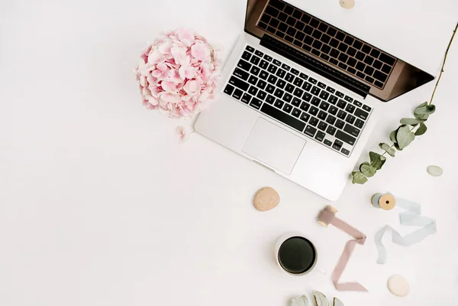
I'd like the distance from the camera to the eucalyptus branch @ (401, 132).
104.8cm
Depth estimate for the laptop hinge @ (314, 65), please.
107.2cm
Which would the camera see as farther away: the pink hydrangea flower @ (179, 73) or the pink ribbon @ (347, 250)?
The pink ribbon
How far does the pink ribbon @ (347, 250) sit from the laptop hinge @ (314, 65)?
37.1cm
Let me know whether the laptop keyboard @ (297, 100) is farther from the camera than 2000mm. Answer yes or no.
No
